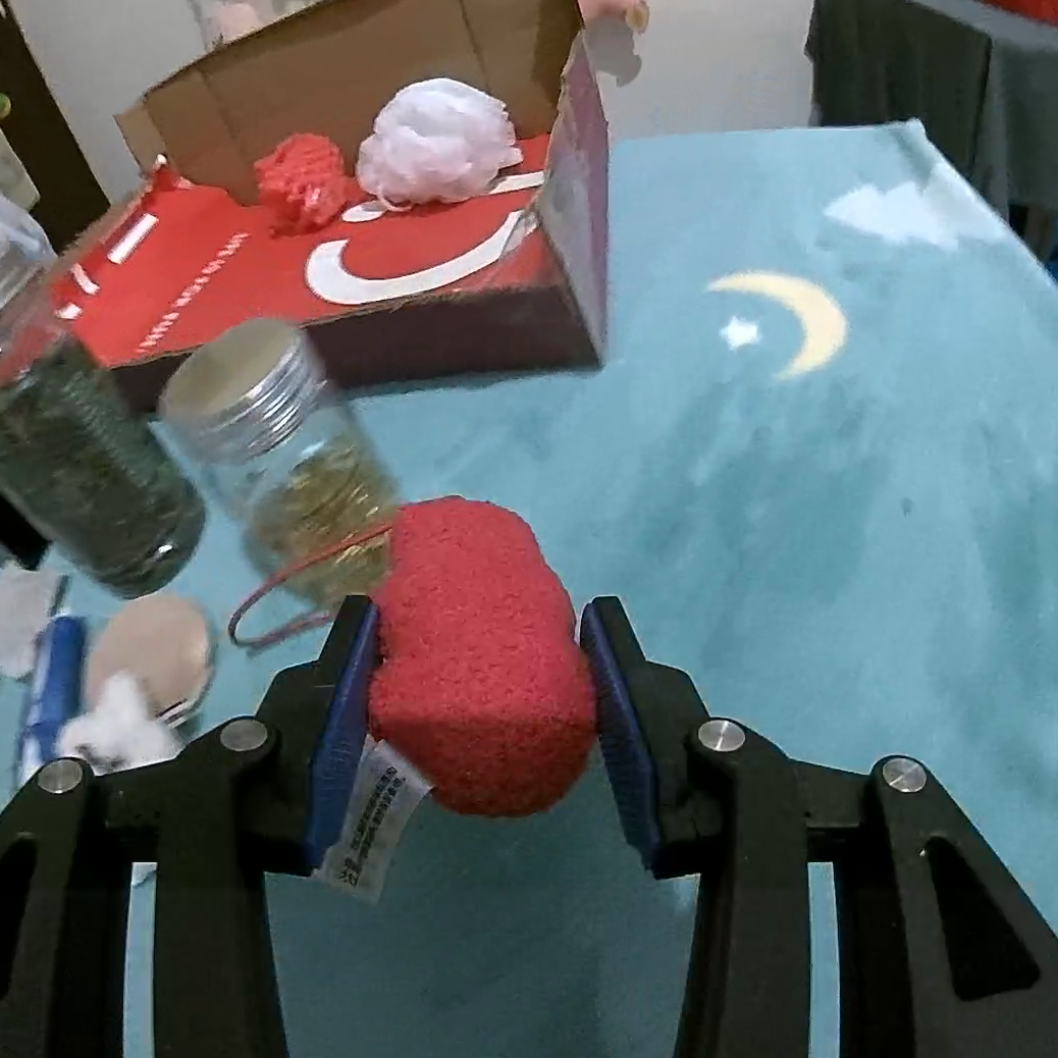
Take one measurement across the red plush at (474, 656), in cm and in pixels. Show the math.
Real size: about 3.5 cm
Edges: (382, 656), (583, 656)
Size in the image = 583 - 382 = 201 px
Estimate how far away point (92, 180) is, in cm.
142.5
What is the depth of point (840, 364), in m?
0.186
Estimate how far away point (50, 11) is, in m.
1.038
